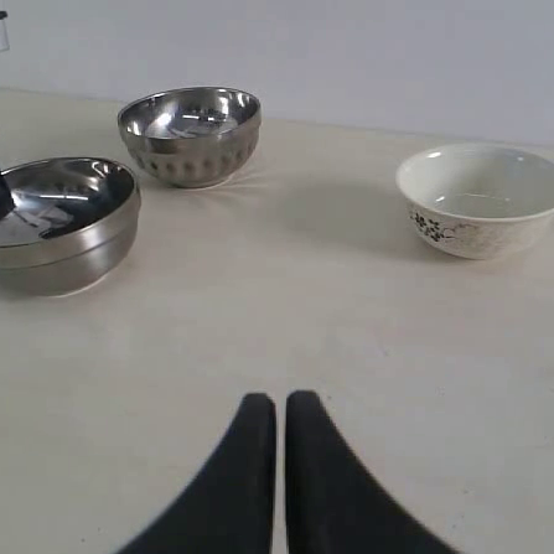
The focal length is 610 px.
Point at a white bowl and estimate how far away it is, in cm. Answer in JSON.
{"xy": [482, 201], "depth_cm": 51.4}
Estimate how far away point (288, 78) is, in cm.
69.4
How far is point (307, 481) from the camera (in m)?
0.084
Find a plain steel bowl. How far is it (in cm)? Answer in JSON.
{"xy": [216, 117], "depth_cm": 62.0}
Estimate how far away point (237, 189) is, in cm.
58.9
